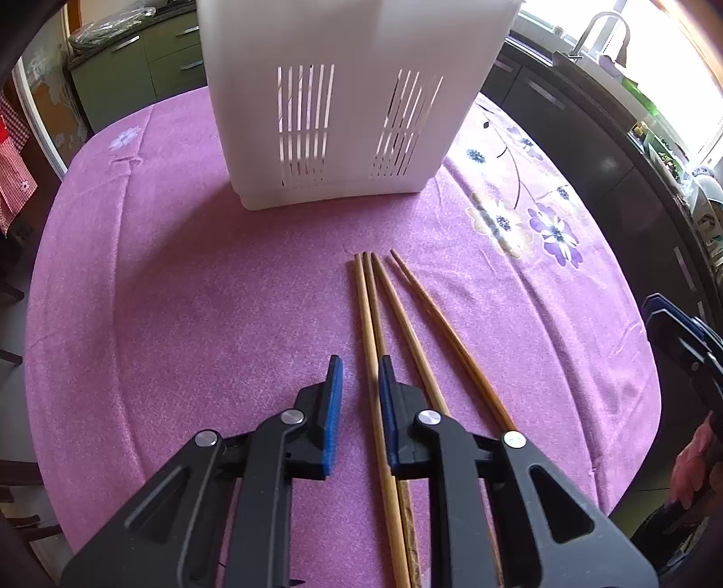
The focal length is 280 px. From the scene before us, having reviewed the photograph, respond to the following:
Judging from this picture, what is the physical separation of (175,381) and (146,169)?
185mm

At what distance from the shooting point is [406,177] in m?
0.172

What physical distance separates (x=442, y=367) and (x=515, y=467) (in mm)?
90

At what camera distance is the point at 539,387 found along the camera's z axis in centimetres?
14.8

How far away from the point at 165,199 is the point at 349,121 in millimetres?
145

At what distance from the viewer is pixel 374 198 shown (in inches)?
7.24

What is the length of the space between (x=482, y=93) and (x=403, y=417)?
0.946m

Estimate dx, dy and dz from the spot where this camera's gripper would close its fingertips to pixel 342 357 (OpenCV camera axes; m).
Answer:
(-0.008, -0.004, 0.008)

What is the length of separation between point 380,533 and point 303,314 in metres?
0.125

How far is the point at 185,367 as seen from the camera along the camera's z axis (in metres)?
0.122

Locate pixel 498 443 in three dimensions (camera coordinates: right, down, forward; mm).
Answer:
(42, 44, 67)

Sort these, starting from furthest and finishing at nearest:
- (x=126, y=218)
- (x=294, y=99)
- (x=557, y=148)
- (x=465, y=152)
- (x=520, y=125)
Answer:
(x=520, y=125) → (x=557, y=148) → (x=465, y=152) → (x=126, y=218) → (x=294, y=99)

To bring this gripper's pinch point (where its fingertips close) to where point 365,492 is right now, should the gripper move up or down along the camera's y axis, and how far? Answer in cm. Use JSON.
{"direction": "down", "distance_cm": 6.2}

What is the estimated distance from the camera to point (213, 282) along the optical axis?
5.62 inches

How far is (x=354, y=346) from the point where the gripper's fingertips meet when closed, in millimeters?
15

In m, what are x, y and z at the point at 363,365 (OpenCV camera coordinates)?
(0.002, 0.035, 0.139)

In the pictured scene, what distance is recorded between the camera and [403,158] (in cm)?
15.4

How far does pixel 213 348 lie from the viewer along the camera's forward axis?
129 mm

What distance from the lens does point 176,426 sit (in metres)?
0.109

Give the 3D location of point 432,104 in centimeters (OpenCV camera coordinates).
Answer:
(3.8, -10.0, 11.6)

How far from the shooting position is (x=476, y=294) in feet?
0.546

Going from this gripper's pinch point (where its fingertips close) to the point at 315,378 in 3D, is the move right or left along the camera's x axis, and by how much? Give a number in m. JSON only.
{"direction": "left", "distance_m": 0.021}

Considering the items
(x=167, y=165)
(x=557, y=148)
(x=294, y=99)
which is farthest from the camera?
(x=557, y=148)

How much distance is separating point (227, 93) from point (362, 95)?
61 mm

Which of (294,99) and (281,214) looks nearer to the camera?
(294,99)

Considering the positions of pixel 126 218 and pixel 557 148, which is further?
pixel 557 148
